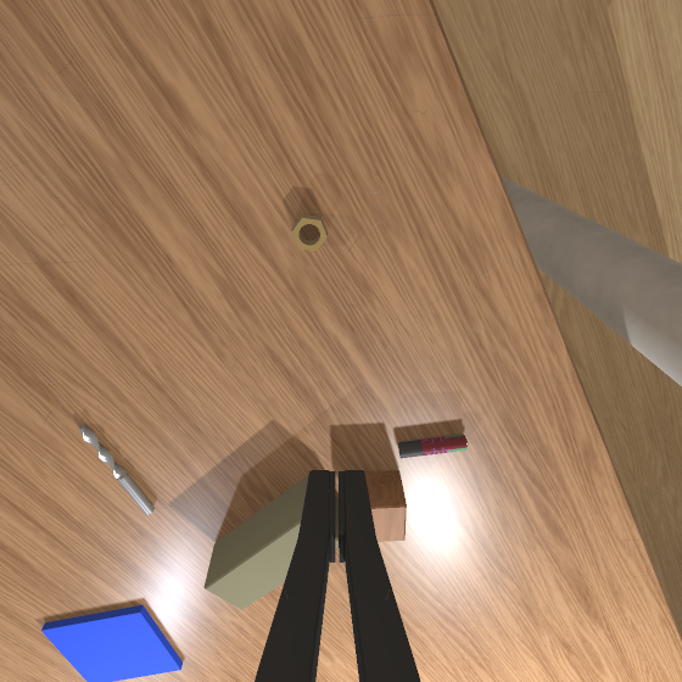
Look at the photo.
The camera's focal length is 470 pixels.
1. Could you work out the distance between the battery at (x=432, y=446) and the tile at (x=113, y=644) (m)?
0.329
2. When you look at this photo, can you tell me which of the two, the nut at (x=305, y=242) or the cube at (x=387, y=504), is positioned farther away from the camera that took it?
cube
3. how far away is the nut at (x=305, y=242) from point (x=34, y=74)
I need it in m.
0.141
4. Using depth, how far is the block at (x=258, y=551) from the cube at (x=387, y=504) (m)?
0.090
5. How far is point (x=657, y=342) from point (x=113, y=414) (m)?
0.445
6. how far point (x=322, y=277) from point (x=333, y=442)
I need it in m.
0.117
7. please estimate depth for the tile at (x=113, y=644)
I need it in m.
0.402
